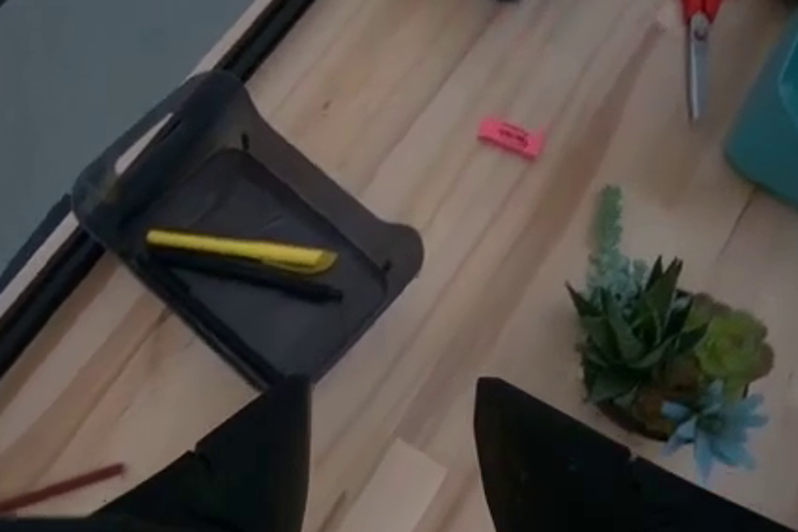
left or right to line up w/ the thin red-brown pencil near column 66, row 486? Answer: left
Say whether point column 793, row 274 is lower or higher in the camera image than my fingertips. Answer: higher
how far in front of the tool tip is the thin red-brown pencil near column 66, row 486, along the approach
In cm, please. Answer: 24.0
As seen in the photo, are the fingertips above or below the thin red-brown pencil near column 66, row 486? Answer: above
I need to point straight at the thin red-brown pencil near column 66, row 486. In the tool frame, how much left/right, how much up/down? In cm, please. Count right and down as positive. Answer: [-20.1, 19.6]
